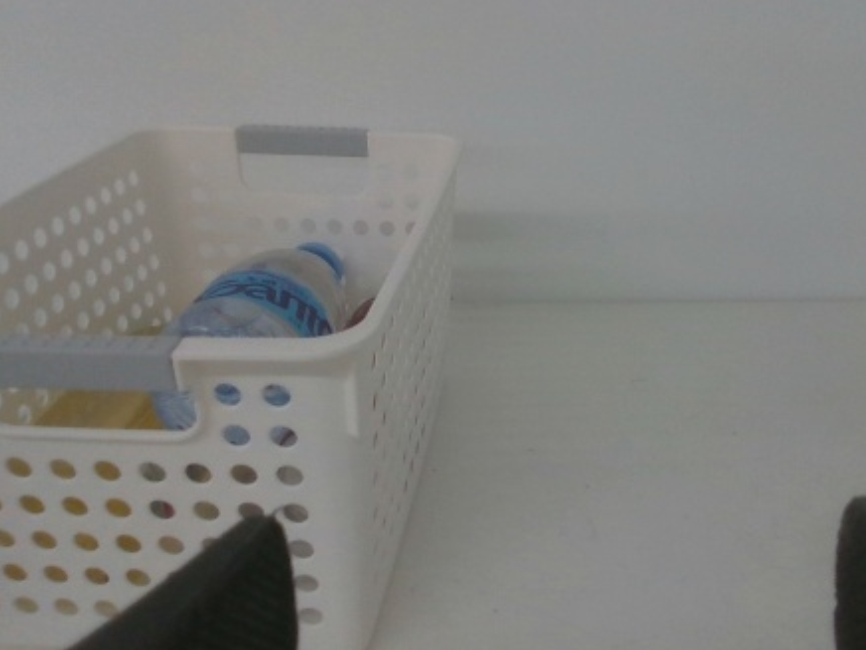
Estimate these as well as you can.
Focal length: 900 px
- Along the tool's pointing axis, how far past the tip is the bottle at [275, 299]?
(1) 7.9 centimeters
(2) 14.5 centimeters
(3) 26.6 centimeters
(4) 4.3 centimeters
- 3
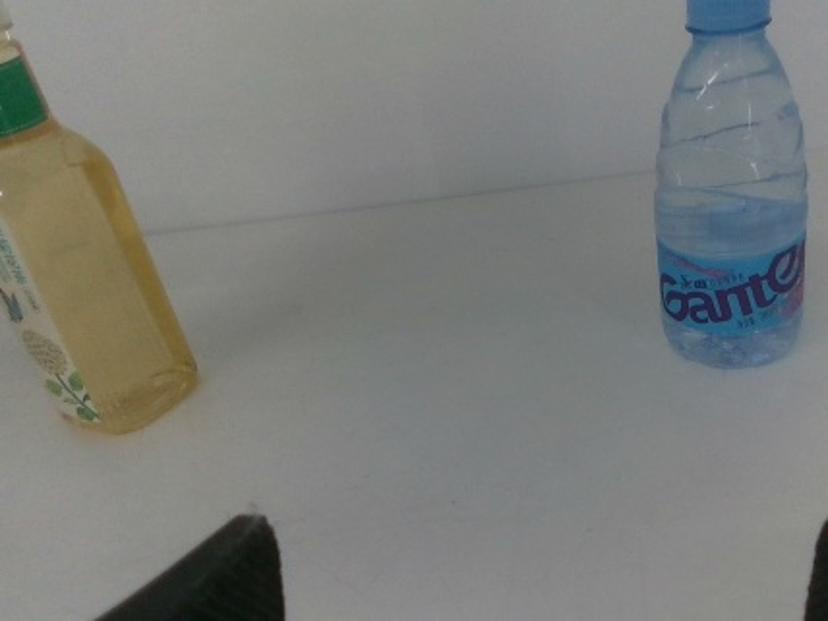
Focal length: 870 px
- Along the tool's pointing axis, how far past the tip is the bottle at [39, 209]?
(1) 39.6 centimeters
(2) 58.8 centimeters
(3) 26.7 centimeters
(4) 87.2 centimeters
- 3
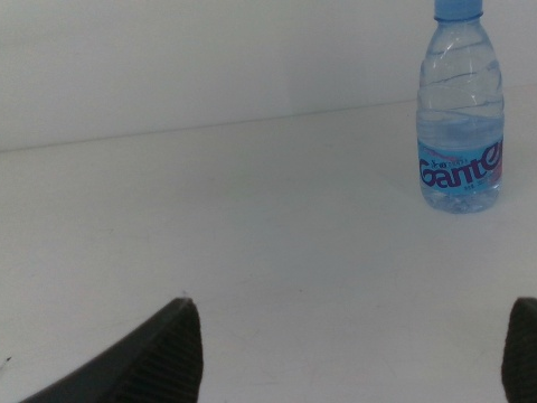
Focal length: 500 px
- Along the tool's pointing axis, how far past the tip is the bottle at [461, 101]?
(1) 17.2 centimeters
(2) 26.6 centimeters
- 2
